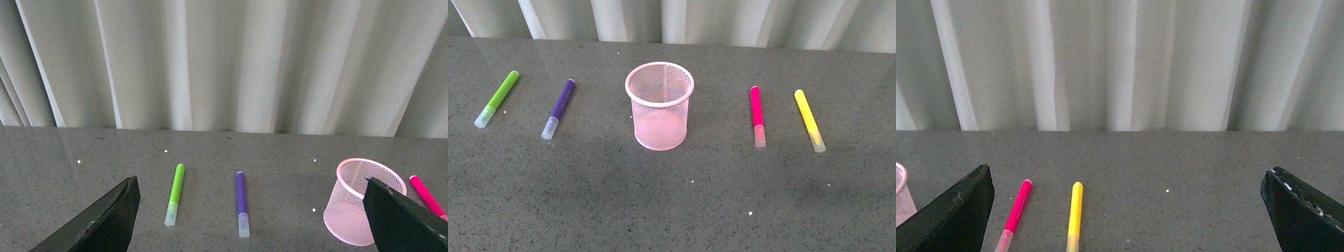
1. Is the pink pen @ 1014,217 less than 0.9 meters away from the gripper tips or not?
Yes
